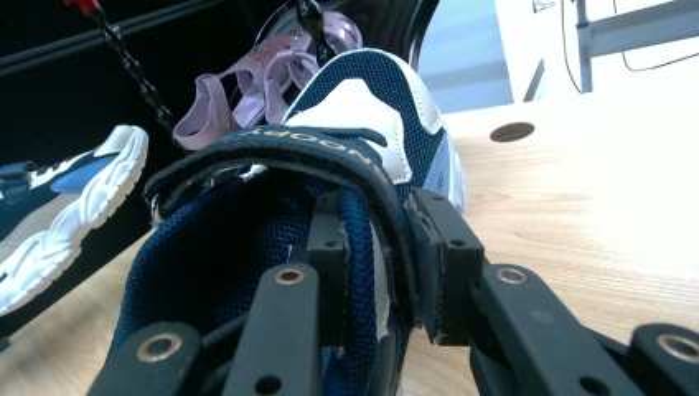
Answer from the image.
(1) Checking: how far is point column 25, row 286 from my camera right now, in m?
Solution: About 0.341 m from the camera.
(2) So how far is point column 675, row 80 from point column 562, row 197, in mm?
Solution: About 1824 mm apart.
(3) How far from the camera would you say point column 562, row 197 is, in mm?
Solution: About 302 mm from the camera.
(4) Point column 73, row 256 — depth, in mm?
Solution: Its depth is about 376 mm.
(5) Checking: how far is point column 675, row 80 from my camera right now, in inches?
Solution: Its depth is about 60.7 in.
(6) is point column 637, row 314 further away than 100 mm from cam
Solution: Yes.
